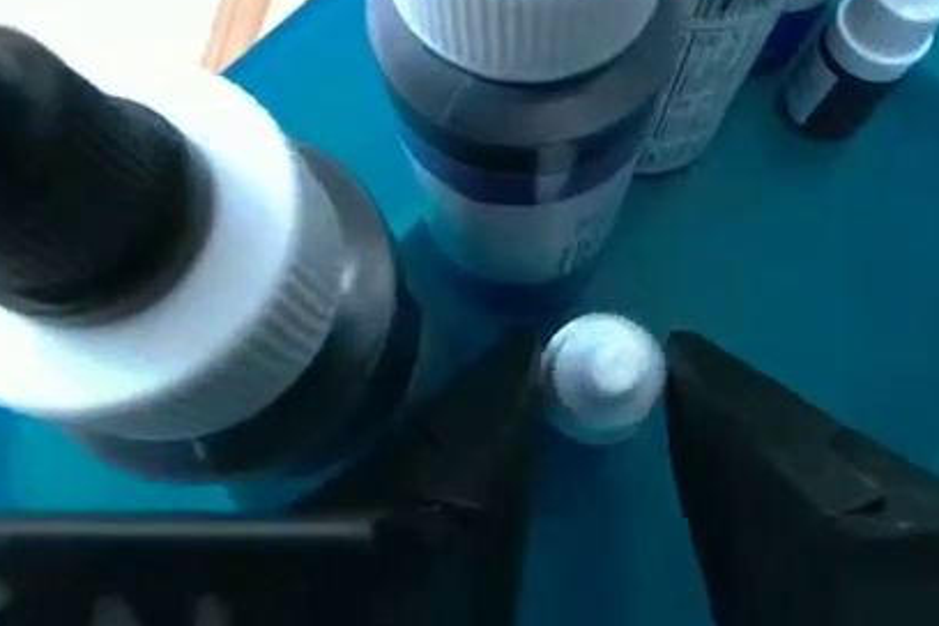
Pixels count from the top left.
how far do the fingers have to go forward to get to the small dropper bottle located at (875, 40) 31 millimeters
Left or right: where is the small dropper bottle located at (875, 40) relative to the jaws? right
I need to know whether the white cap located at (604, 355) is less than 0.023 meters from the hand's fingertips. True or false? true
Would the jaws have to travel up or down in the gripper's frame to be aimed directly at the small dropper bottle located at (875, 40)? up
